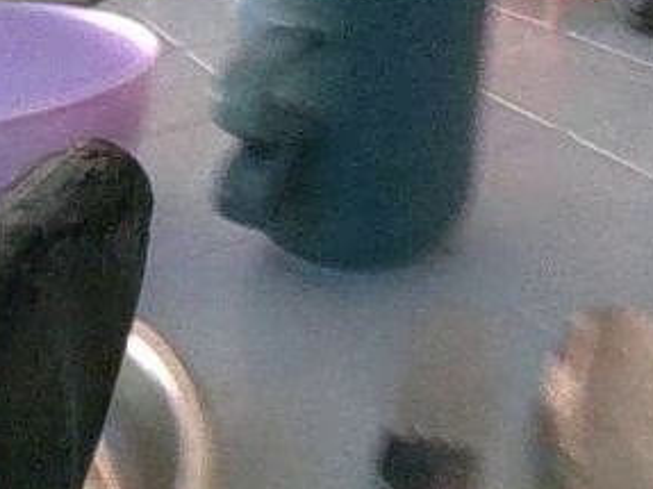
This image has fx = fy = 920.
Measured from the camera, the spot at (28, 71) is 33 centimetres away.
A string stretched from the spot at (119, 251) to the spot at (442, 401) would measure 16 centimetres.
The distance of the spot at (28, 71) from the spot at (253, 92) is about 13 centimetres.
